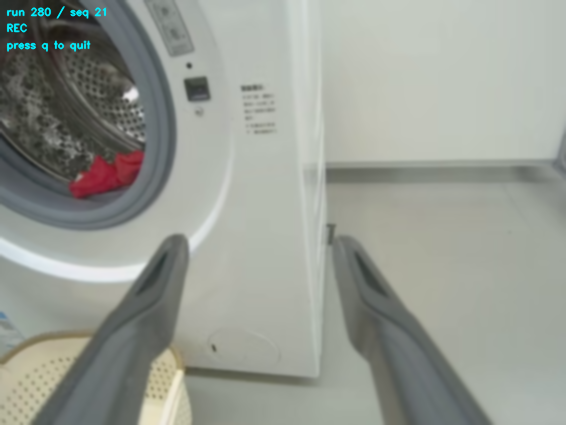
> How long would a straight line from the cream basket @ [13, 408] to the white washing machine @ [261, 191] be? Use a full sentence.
The estimated distance from the white washing machine @ [261, 191] to the cream basket @ [13, 408] is 453 mm.
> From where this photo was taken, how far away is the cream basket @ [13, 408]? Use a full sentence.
In this image, the depth of the cream basket @ [13, 408] is roughly 435 mm.
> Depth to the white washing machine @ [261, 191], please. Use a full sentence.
The white washing machine @ [261, 191] is at a depth of 362 mm.
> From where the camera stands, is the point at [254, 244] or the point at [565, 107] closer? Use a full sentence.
Of the point at [254, 244] and the point at [565, 107], the one in front from the camera's view is the point at [254, 244].
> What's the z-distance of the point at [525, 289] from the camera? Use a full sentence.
In this image, the depth of the point at [525, 289] is roughly 663 mm.
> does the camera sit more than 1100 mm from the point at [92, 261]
no
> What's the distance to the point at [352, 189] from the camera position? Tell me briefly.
The point at [352, 189] sits 1010 mm from the camera.
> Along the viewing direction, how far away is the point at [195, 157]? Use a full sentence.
The range from the camera to the point at [195, 157] is 365 mm.
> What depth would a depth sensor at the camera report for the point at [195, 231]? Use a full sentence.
The camera sees the point at [195, 231] at a depth of 412 mm.
